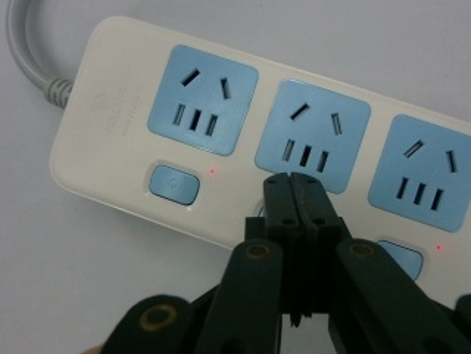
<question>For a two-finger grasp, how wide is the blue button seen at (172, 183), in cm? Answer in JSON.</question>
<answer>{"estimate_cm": 1.1}</answer>
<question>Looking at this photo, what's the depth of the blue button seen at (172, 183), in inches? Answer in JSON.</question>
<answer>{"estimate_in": 4.6}</answer>
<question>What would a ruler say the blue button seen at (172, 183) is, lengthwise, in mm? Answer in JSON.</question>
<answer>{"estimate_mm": 19}</answer>
